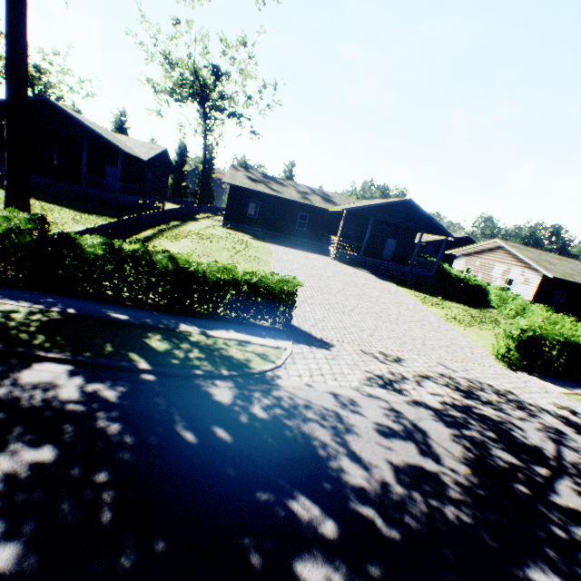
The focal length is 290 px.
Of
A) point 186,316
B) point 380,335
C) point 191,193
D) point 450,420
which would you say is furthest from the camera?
point 191,193

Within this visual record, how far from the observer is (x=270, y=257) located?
20.7 meters

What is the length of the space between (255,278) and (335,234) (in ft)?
71.7

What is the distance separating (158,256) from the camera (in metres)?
9.45

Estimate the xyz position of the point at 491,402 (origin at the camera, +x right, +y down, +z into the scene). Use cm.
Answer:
(609, 340, 880)

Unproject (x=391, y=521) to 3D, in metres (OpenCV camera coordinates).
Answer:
(1.48, 3.39, 4.26)

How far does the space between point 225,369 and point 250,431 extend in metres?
1.98

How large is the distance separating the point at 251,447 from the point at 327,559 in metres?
1.90

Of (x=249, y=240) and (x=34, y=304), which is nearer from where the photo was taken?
(x=34, y=304)

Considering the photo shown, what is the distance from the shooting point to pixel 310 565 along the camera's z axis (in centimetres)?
346

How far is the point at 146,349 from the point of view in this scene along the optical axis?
22.8 ft

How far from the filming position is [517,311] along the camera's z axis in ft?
72.7

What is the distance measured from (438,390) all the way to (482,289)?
882 inches

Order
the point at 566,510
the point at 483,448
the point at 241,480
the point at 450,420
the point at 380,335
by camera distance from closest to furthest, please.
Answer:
1. the point at 241,480
2. the point at 566,510
3. the point at 483,448
4. the point at 450,420
5. the point at 380,335

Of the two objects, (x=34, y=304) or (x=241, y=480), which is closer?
(x=241, y=480)

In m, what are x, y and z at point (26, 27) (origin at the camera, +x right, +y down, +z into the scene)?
(-8.15, -8.12, 8.98)

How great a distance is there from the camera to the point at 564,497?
5.64 m

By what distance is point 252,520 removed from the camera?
3.81 metres

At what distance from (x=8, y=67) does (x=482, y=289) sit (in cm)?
3232

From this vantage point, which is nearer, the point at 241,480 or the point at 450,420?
the point at 241,480

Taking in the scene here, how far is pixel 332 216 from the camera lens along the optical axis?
29.6 metres

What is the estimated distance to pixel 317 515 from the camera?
4.08 metres

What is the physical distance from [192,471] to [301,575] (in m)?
1.94
